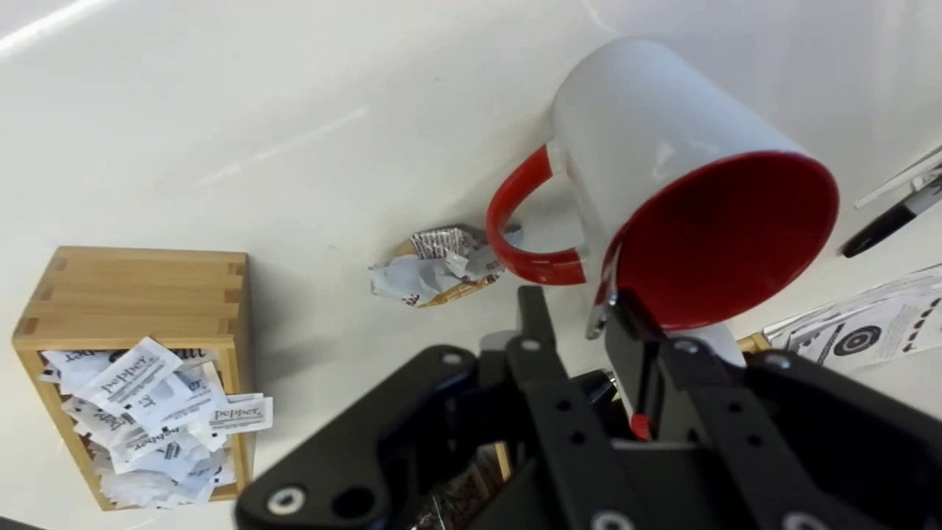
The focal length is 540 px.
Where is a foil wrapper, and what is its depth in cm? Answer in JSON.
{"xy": [443, 266], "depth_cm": 30.1}
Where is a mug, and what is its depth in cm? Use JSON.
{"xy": [708, 197], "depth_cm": 24.5}
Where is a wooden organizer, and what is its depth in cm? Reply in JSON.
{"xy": [119, 295], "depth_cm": 26.2}
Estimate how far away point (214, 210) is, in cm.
27.7
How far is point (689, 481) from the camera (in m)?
0.088
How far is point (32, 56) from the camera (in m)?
0.212
